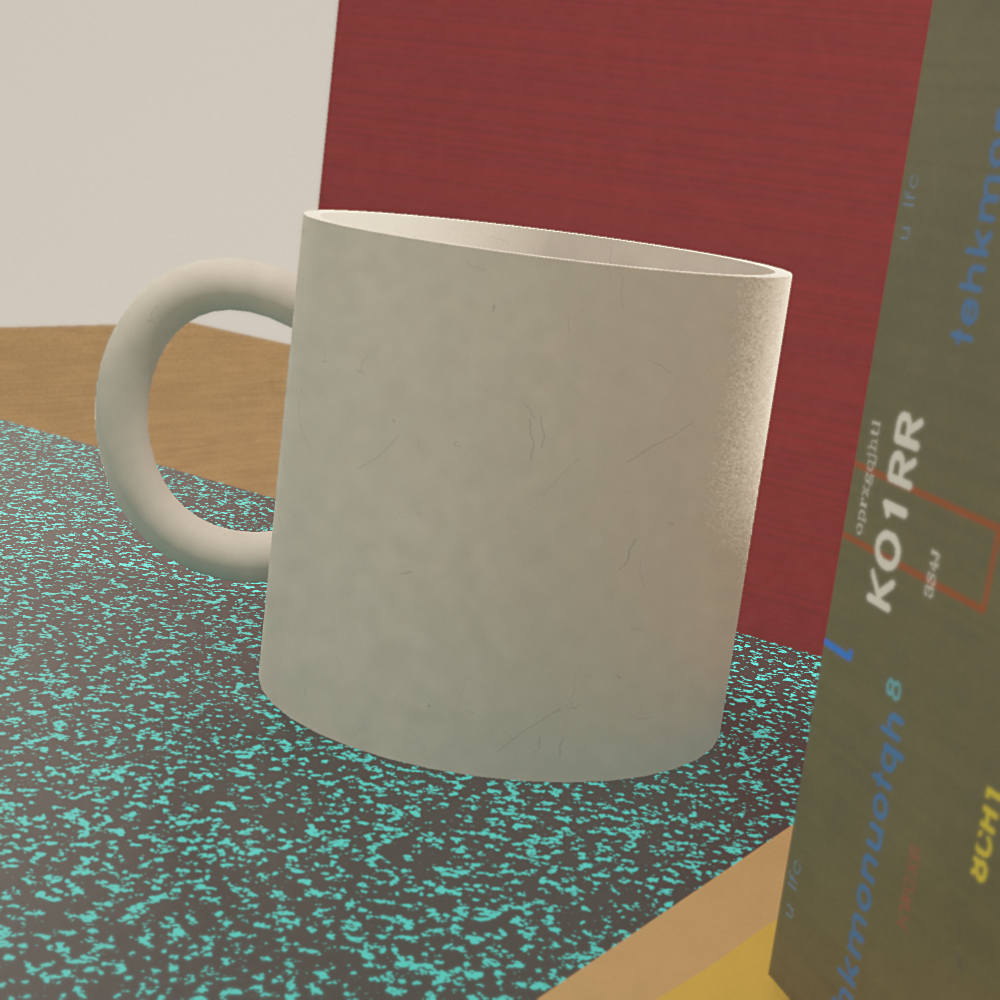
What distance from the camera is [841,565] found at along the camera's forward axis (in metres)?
0.210

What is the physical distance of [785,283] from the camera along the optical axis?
30.0 cm

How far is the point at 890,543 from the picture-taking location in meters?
0.199

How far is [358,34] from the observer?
2.580 feet

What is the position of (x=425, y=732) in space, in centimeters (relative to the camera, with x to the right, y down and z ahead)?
(-1.3, 4.0, 28.9)

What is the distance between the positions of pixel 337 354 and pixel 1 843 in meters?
0.098

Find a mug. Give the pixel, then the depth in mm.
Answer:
(485, 486), 279 mm

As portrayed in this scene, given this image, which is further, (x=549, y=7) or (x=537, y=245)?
(x=549, y=7)

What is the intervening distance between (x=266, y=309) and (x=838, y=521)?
0.405 metres

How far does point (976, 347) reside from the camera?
0.184 metres

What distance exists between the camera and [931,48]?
197 millimetres

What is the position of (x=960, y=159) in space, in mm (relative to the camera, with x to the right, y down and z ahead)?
(51, -38, 189)

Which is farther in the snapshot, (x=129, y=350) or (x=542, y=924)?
(x=129, y=350)

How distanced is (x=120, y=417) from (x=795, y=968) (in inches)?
6.66

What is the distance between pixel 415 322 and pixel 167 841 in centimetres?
9.2

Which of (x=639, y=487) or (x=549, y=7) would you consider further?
(x=549, y=7)

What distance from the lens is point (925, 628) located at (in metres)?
0.191

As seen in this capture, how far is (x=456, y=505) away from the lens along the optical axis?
280mm
